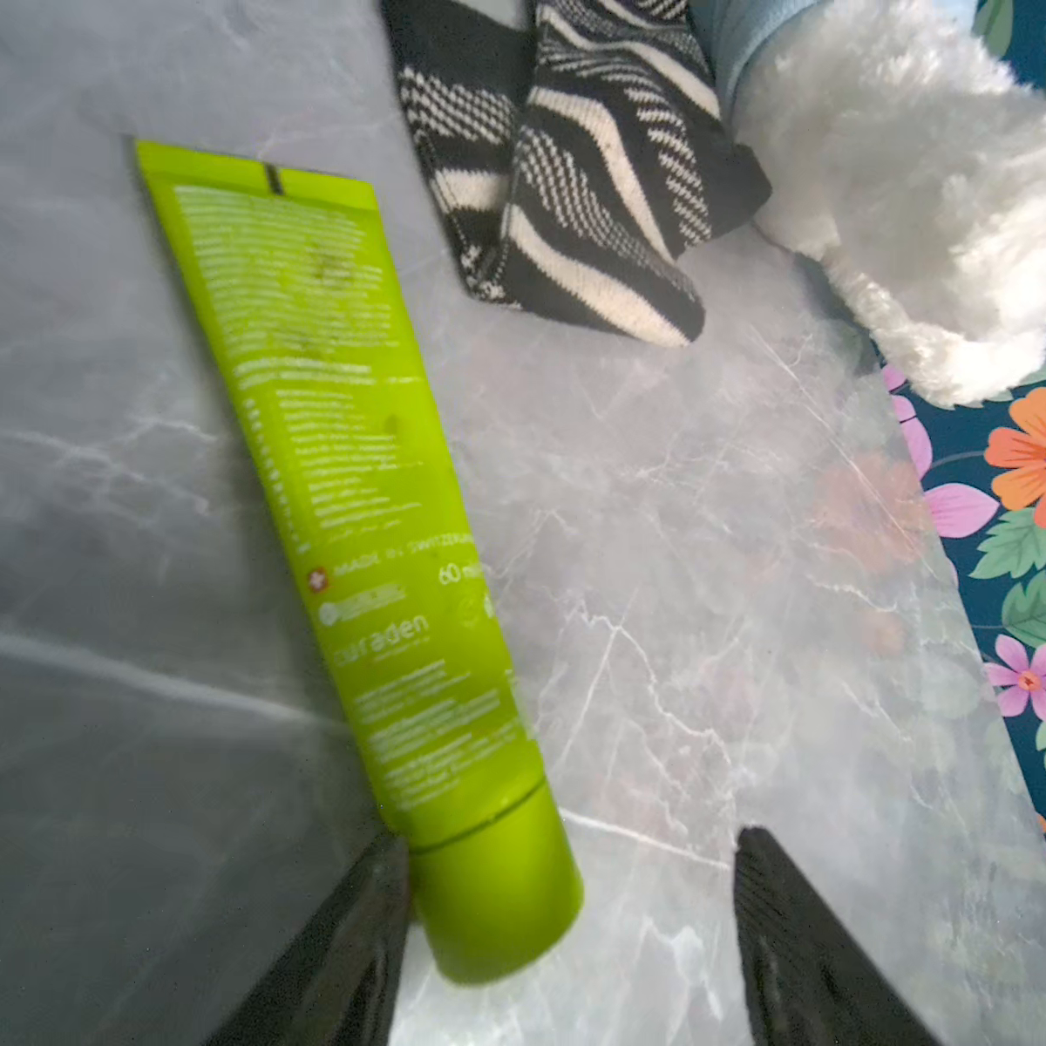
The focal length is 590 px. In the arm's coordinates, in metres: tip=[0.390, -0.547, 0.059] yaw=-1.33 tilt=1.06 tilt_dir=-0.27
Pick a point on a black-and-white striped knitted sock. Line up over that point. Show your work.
Black-and-white striped knitted sock: pixel (588, 210)
Spot straight below the gripper: (548, 850)
Error right in the image ≈ 0.013 m
Error up in the image ≈ 0.158 m
Image right, in the arm's axes = (cos(yaw), sin(yaw)) = (cos(-1.33), sin(-1.33)) = (0.238, -0.971)
Image up, in the arm's axes = (-sin(yaw), cos(yaw)) = (0.971, 0.238)
Move = error right · image right + error up · image up = 0.013 · (0.238, -0.971) + 0.158 · (0.971, 0.238) = (0.157, 0.025) m
New position = tip + move = (0.390, -0.547) + (0.157, 0.025) = (0.547, -0.522) m
Length of the move = √(0.157² + 0.025²) = 0.159 m
Lined up to begin with (within 0.02 m)? 0.159 ≥ 0.02, so no
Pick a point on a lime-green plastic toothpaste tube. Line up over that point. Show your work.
Lime-green plastic toothpaste tube: pixel (337, 506)
Spot straight below the gripper: (548, 850)
Error right in the image ≈ -0.043 m
Error up in the image ≈ 0.051 m
Image right, in the arm's axes = (cos(yaw), sin(yaw)) = (cos(-1.33), sin(-1.33)) = (0.238, -0.971)
Image up, in the arm's axes = (-sin(yaw), cos(yaw)) = (0.971, 0.238)
Move = error right · image right + error up · image up = -0.043 · (0.238, -0.971) + 0.051 · (0.971, 0.238) = (0.039, 0.054) m
New position = tip + move = (0.390, -0.547) + (0.039, 0.054) = (0.429, -0.493) m
Length of the move = √(0.039² + 0.054²) = 0.067 m
Lined up to begin with (within 0.02 m)? 0.067 ≥ 0.02, so no
